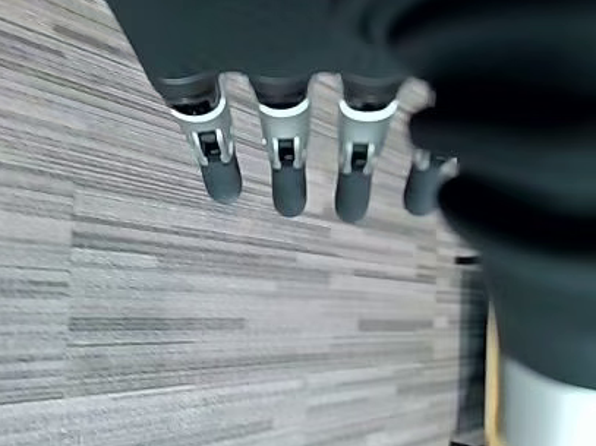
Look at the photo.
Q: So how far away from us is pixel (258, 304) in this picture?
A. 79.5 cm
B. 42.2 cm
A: A
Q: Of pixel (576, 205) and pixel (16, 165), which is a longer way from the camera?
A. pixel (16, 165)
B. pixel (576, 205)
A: A
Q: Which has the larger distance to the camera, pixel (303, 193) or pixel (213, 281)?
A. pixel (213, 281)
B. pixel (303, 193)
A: A
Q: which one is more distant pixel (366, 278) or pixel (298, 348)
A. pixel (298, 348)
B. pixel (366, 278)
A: B
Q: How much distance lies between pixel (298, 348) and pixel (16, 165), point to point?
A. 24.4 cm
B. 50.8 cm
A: B
